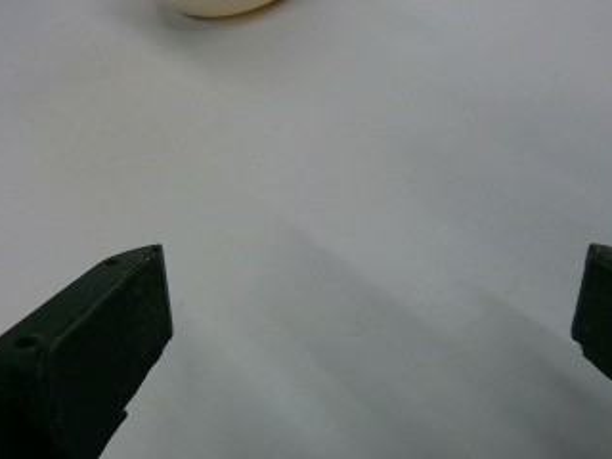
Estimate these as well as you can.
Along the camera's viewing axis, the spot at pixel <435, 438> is 10.6 cm out.
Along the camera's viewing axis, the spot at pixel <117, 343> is 7.2 cm out.
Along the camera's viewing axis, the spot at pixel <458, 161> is 14.4 cm out.
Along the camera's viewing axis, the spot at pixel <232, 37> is 20.6 cm out.
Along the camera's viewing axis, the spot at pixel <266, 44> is 19.8 cm out.
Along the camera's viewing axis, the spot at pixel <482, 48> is 16.8 cm out.
